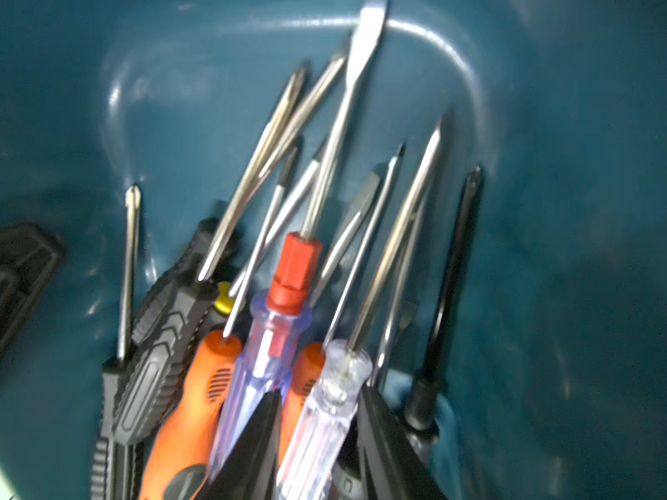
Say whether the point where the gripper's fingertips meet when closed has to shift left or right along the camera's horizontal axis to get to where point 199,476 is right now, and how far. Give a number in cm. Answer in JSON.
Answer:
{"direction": "left", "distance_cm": 4.7}

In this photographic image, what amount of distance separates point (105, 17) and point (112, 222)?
69 millimetres

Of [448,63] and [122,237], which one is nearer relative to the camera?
[448,63]

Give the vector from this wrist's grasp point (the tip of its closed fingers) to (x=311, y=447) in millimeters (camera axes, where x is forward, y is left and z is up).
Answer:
(2, 2, -15)

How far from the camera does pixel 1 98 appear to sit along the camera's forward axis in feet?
0.254

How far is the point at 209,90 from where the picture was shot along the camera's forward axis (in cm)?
10.0

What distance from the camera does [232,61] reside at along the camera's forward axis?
96 millimetres

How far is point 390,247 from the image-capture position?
9.9cm

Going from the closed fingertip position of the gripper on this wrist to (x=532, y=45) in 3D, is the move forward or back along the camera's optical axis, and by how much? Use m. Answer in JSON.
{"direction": "back", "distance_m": 0.027}

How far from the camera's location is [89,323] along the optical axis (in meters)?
0.118

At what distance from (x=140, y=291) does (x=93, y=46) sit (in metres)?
0.090

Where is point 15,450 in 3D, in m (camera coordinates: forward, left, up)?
(0.100, 0.121, -0.071)

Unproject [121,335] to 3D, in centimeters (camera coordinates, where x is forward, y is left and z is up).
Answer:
(11.8, 9.4, -3.5)

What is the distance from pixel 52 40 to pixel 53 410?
13.0 centimetres

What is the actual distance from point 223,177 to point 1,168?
0.069 m

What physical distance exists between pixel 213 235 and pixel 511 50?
0.347 feet

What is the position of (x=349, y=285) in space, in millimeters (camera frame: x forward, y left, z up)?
(111, -6, -13)

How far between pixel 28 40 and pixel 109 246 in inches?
2.71

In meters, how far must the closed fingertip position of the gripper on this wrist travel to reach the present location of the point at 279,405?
0.013

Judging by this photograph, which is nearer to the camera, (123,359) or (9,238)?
(9,238)

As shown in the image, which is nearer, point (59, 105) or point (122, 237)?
point (59, 105)

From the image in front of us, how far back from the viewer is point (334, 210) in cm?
10.5

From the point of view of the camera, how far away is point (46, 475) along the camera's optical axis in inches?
4.25

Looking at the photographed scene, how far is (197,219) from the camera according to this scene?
0.117 metres

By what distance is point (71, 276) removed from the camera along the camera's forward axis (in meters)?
0.109
